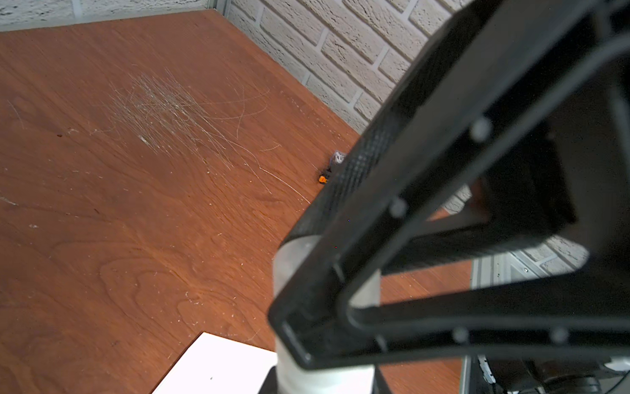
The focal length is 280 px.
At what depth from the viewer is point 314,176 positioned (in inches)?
18.46

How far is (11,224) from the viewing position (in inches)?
10.17

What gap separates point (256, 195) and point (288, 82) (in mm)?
296

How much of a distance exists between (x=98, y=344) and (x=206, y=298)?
8.9 cm

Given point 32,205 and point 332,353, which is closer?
point 332,353

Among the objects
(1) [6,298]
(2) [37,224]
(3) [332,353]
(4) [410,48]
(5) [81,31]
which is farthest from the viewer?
(4) [410,48]

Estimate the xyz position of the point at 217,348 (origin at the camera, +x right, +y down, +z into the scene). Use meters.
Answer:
(-0.092, 0.134, 0.267)

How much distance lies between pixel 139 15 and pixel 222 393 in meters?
0.60

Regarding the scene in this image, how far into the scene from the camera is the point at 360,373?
66 mm

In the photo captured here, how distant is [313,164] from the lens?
486mm

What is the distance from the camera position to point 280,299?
6.3cm

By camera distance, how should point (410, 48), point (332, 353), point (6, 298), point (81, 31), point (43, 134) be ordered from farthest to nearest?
point (410, 48), point (81, 31), point (43, 134), point (6, 298), point (332, 353)

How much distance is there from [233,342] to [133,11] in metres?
0.56

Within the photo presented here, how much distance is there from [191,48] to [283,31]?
0.688 ft

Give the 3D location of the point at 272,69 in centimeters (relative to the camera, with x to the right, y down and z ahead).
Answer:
(-8.4, -23.9, 59.9)

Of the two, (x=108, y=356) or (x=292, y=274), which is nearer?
(x=292, y=274)

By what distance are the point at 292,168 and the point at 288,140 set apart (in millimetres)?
61

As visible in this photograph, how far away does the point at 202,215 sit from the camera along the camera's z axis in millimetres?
341

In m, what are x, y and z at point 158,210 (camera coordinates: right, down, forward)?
(-0.172, 0.015, 0.323)

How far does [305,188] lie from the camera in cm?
44.3

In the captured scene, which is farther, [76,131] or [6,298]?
[76,131]

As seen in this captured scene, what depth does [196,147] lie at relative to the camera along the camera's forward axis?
396 millimetres

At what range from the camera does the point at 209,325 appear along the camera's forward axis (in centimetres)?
27.7
